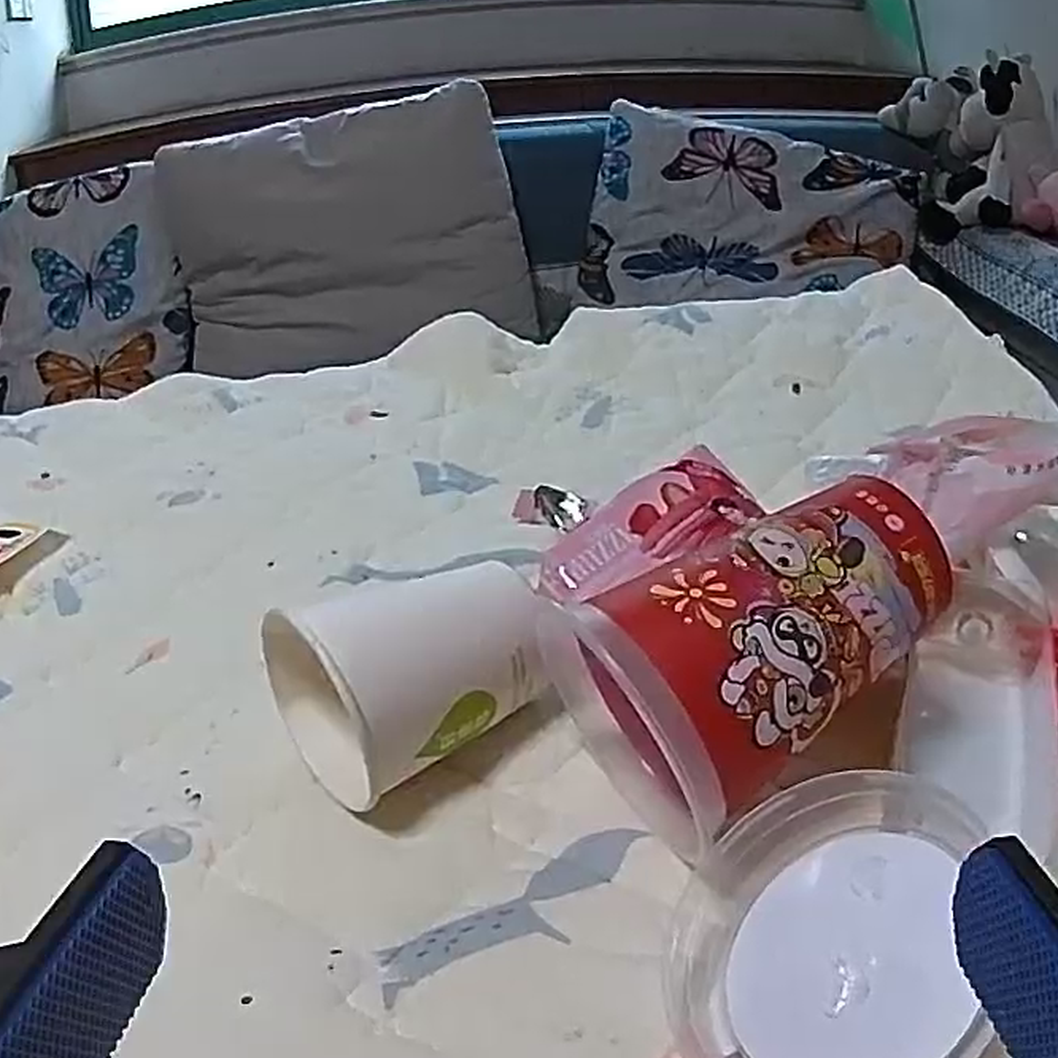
**camera frame: the location of the red printed cup near [760, 639] relative to the white paper cup near [393, 702], as left/right, up/down, forward/back distances?**
Right 0.105 m, then up 0.022 m, then back 0.035 m.

**is the white paper cup near [393, 702] more than 0.03 m across
(Y/N)**
Y.

